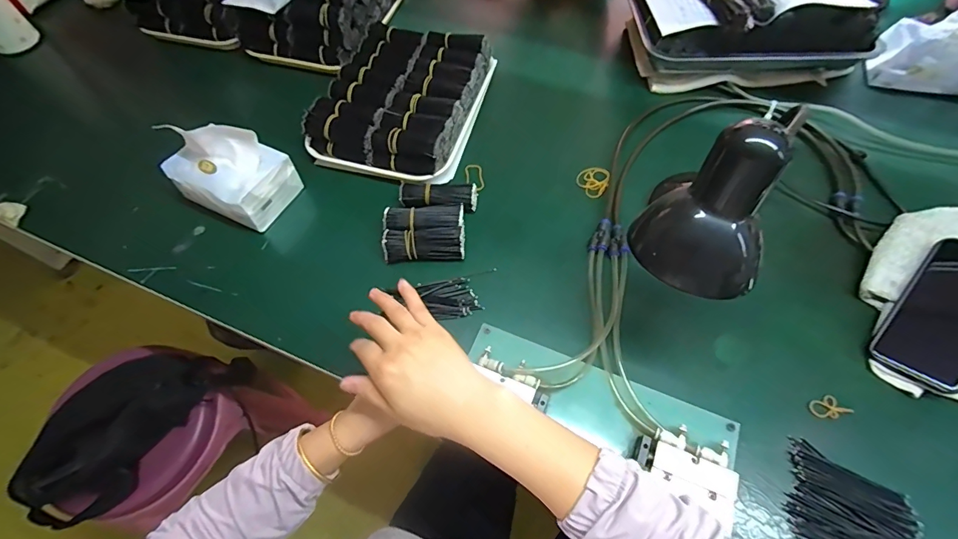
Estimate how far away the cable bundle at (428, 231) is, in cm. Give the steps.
Edges: (381, 235), (465, 235)
Physical size across the line of sight ≈ 10.8 cm
Size in pixels = 465 − 381 = 84 px
Focal length ≈ 430 px
Distance = focal length × physical size / size in pixels = 430 × 10.8 / 84 = 55.3 cm
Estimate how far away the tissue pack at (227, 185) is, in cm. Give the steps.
Edges: (151, 126), (298, 195)
Physical size across the line of sight ≈ 21.6 cm
Size in pixels = √((298 − 151)² + (195 − 126)²) = 162 px
Distance = focal length × physical size / size in pixels = 430 × 21.6 / 162 = 57.3 cm
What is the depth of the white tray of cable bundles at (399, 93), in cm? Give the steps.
Edges: (306, 111), (478, 111)
Physical size across the line of sight ≈ 27.1 cm
Size in pixels = 478 − 306 = 172 px
Distance = focal length × physical size / size in pixels = 430 × 27.1 / 172 = 67.8 cm
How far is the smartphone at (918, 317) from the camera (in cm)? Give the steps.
Edges: (941, 240), (941, 395)
Physical size across the line of sight ≈ 16.4 cm
Size in pixels = 395 − 240 = 155 px
Distance = focal length × physical size / size in pixels = 430 × 16.4 / 155 = 45.5 cm
